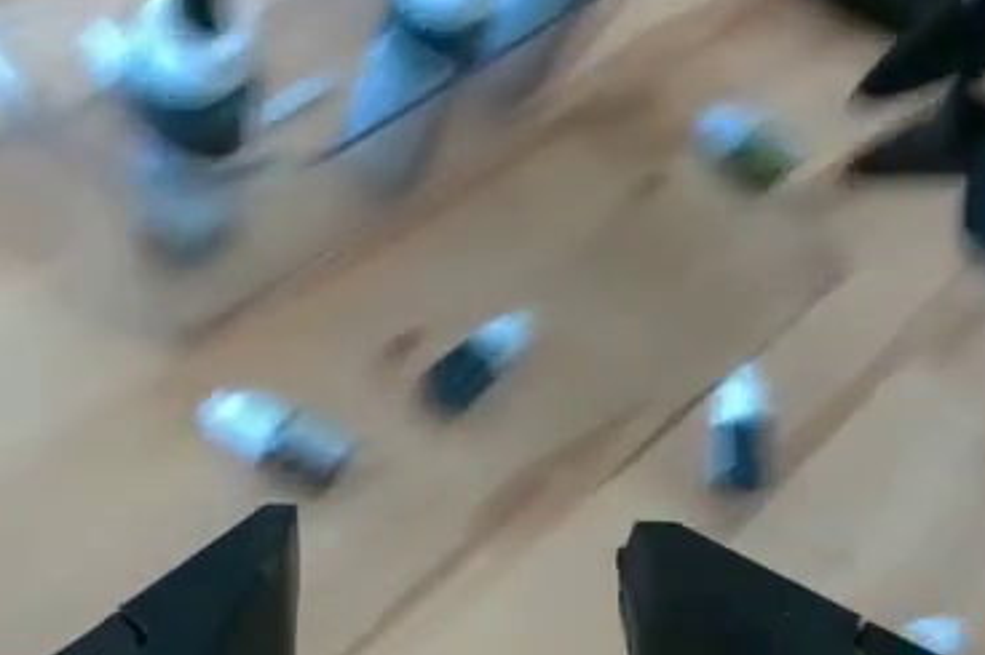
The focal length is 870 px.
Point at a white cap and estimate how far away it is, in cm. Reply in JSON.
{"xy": [242, 415], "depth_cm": 27.5}
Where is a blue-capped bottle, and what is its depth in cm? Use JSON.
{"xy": [421, 54], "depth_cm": 26.8}
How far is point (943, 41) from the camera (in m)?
0.323
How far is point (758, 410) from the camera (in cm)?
32.7
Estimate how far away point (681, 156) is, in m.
0.384
